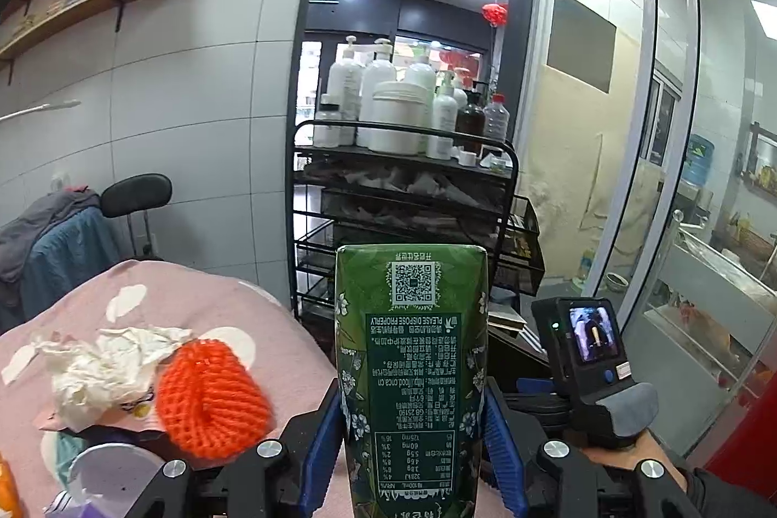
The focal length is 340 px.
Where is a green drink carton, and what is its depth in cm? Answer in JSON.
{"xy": [413, 392], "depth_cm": 9.5}
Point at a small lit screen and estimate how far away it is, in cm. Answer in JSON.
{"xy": [594, 332], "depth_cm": 23.4}
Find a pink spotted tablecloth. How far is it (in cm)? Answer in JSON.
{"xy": [281, 328], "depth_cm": 32.5}
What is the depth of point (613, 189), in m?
1.80
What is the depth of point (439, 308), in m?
0.09
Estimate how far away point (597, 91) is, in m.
1.38
